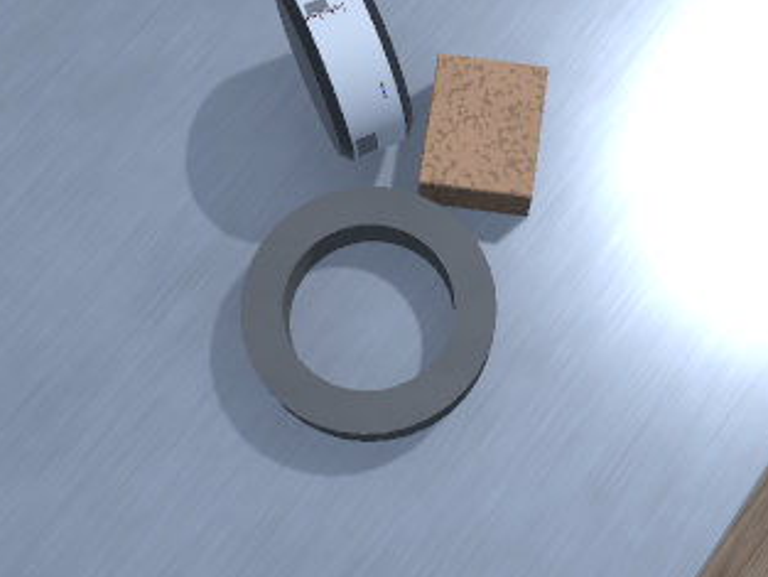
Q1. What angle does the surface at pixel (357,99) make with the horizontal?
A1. 51°

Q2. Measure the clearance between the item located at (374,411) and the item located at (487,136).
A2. 0.005 m

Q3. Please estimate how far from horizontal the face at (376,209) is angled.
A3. 0°

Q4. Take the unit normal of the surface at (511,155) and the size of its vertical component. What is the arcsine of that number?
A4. 90°

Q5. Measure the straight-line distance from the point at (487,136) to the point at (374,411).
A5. 0.136 m

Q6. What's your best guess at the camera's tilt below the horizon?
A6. 73°

